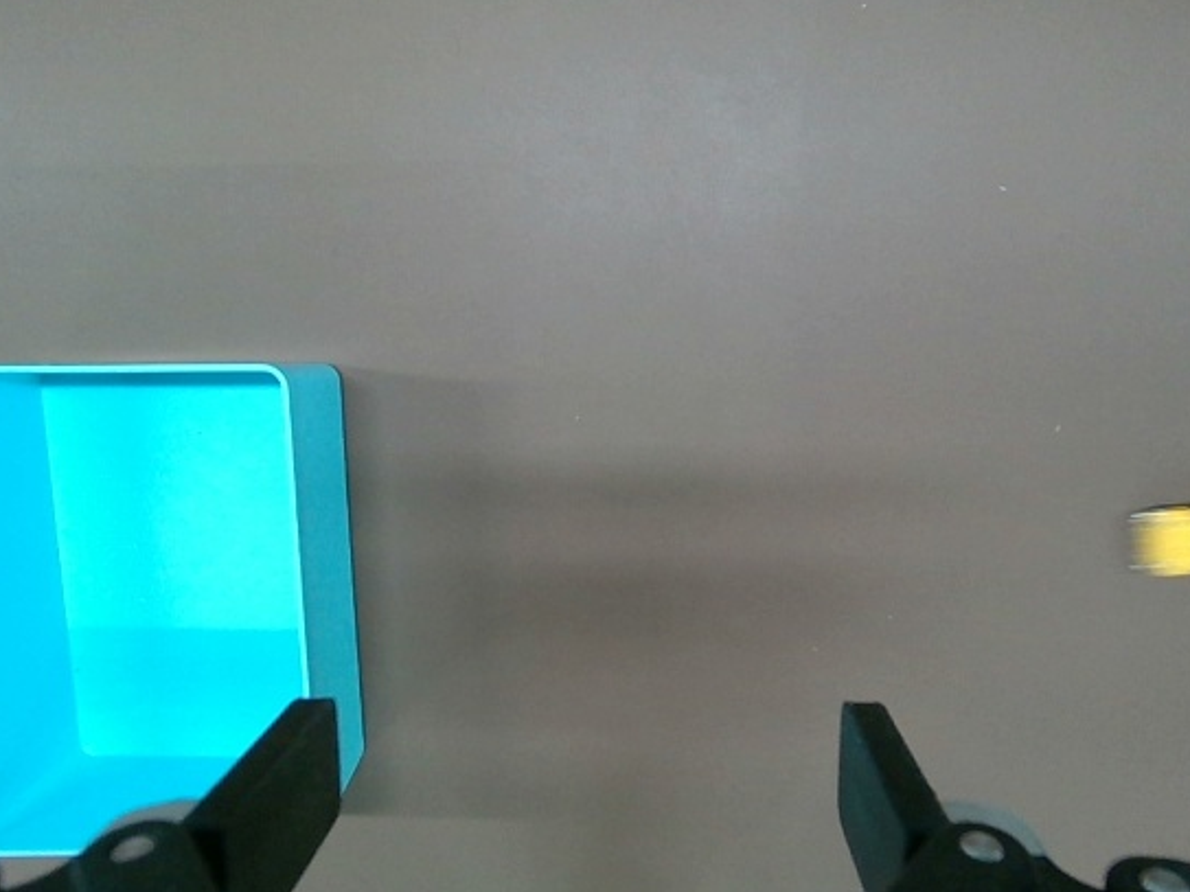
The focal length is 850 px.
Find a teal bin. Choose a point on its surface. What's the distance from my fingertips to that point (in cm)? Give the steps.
Where the fingertips would meet: at (593, 720), depth ≈ 16.4 cm
Teal bin: at (145, 553), depth ≈ 62.0 cm
Ahead = object depth - fingertip depth = 62.0 - 16.4 = 45.6 cm
Right of the fingertips ≈ -35.8 cm
Down from the fingertips ≈ 5.1 cm
Distance = √(ahead² + right² + down²) = √(45.6² + (-35.8)² + 5.1²) = 58.2 cm
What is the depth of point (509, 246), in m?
0.579
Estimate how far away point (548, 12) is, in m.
0.553
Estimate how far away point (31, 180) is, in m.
0.584
